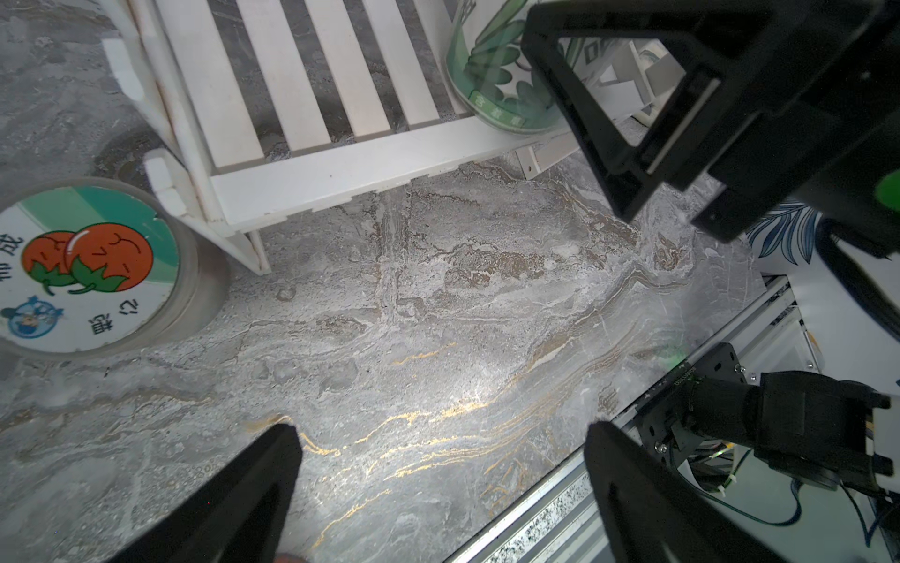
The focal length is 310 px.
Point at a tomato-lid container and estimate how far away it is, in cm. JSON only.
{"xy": [114, 282], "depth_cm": 15.3}
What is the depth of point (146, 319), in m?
0.155
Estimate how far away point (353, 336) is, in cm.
27.0
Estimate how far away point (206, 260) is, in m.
0.193
